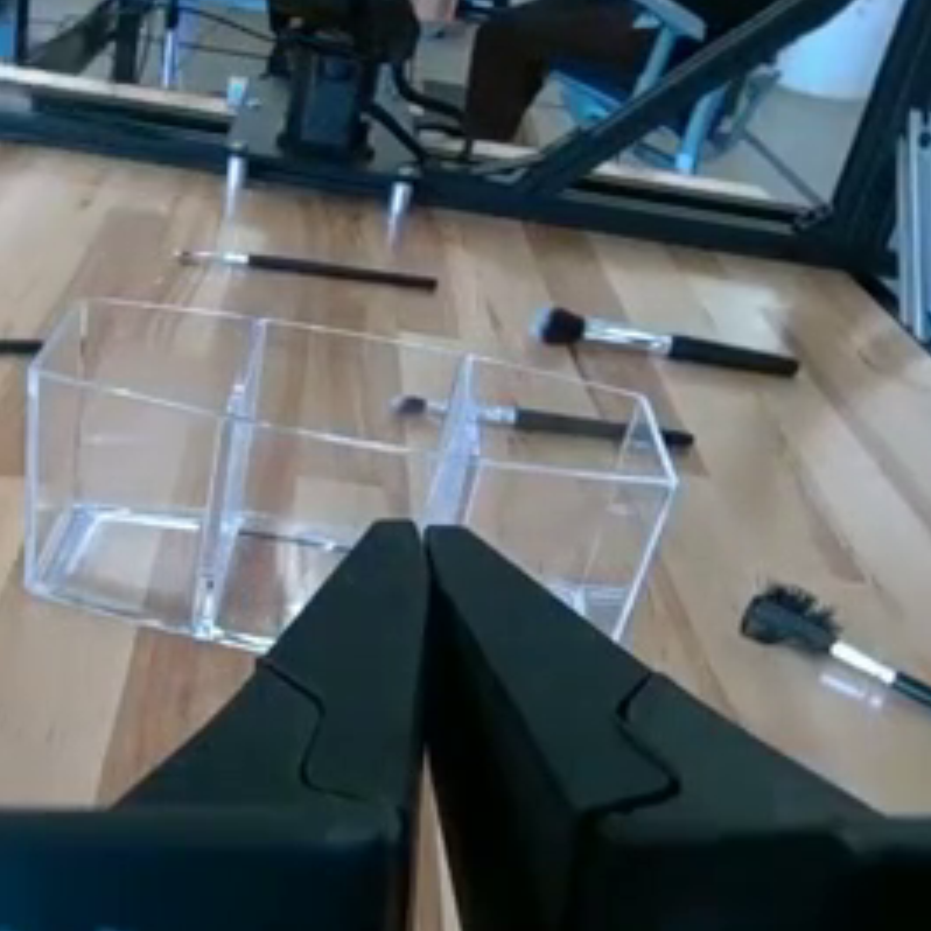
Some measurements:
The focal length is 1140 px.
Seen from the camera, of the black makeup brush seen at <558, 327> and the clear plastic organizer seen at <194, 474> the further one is the black makeup brush.
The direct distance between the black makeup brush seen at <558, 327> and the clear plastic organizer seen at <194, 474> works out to twenty-four centimetres.
